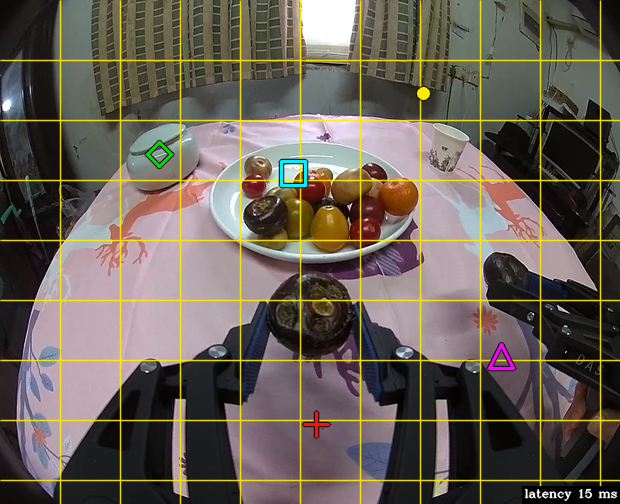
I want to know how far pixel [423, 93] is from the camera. 86.7 cm
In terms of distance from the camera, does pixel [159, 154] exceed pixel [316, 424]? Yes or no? yes
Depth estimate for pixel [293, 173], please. 34.7 cm
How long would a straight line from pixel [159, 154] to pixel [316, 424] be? 39.6 cm
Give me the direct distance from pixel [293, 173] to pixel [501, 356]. 35.7 cm
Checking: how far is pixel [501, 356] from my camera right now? 15.9 cm
